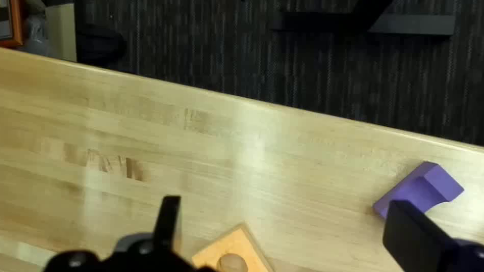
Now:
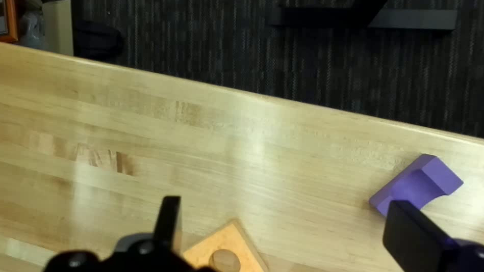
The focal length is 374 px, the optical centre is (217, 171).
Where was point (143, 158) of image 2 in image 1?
[152, 164]
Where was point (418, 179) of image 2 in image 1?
[421, 185]
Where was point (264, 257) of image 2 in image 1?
[271, 261]
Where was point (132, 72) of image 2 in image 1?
[142, 80]
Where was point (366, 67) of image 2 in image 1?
[366, 71]
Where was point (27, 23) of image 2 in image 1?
[30, 26]
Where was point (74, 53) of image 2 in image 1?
[77, 57]
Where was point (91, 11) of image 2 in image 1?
[93, 15]
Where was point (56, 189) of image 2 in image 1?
[67, 194]
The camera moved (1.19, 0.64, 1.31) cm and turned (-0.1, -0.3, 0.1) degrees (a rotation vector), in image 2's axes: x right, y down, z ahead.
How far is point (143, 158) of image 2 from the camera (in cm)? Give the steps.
In image 1: (152, 164)
Lens distortion: small
With the camera's turn undone = (152, 164) rotated by (0.1, 0.3, -0.1) degrees = (154, 163)
Parallax in x = 154 − 143 = 11 px
Pixels from centre = 154 − 217 = -63 px
Depth = (focal length × move right − pixels from centre × move ahead) ÷ parallax = (374 × 1.19 − (-63) × 1.31) ÷ 11 = (445.06 − (-82.53)) ÷ 11 = 527.59 ÷ 11 = 48.0 cm
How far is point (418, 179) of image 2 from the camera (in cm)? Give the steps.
In image 1: (421, 185)
Lens distortion: small
With the camera's turn undone = (421, 185) rotated by (0.1, 0.3, -0.1) degrees = (424, 184)
Parallax in x = 424 − 418 = 6 px, too small to triangulate
Estimated depth ≈ 37.9 cm
